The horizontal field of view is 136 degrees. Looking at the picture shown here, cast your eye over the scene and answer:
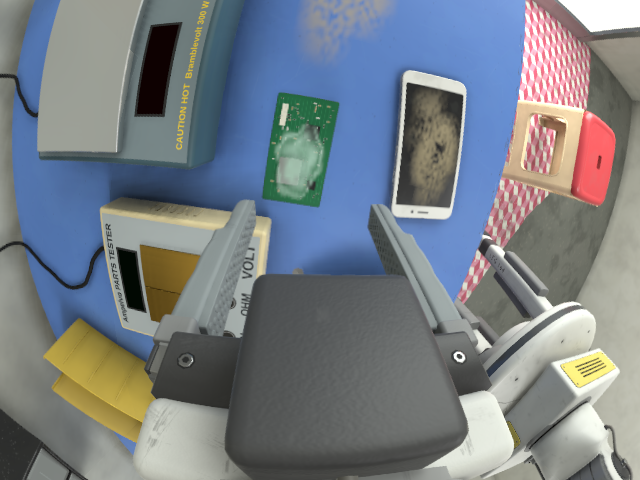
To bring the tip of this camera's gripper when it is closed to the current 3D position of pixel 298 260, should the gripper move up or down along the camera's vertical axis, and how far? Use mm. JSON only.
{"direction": "down", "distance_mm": 37}

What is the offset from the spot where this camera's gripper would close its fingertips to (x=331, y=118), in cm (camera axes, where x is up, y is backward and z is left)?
(9.1, -5.4, -1.5)

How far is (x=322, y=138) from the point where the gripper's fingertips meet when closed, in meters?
0.095

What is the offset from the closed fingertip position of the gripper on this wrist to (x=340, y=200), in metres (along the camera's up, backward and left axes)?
(0.021, -0.085, -0.024)

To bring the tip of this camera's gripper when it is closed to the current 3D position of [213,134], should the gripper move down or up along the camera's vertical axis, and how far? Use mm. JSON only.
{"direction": "up", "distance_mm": 73}

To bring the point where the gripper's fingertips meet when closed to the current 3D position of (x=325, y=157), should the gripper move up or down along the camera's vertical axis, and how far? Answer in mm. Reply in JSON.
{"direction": "up", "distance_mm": 58}

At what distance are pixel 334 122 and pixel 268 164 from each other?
70 mm

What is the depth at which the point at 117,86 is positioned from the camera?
0.136m

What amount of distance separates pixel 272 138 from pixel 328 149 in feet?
0.168

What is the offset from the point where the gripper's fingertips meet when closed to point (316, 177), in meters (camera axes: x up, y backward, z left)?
(0.041, -0.074, -0.001)

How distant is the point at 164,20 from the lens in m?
0.127

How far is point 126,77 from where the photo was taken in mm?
137

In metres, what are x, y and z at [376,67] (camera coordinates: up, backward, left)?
(0.155, -0.205, -0.051)

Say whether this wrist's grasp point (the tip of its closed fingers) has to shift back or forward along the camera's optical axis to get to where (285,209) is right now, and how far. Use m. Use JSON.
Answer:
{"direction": "forward", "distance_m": 0.085}

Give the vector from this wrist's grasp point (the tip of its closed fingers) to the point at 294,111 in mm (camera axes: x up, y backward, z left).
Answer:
(96, -49, 18)

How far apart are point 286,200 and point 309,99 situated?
0.095 metres

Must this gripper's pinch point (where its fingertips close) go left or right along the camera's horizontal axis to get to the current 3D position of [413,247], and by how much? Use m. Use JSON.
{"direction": "right", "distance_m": 0.049}

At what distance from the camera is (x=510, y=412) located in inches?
12.50

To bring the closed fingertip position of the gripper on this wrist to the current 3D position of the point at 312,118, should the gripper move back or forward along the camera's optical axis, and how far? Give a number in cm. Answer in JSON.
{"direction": "forward", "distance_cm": 5.3}

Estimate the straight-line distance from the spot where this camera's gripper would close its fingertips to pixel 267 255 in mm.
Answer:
118
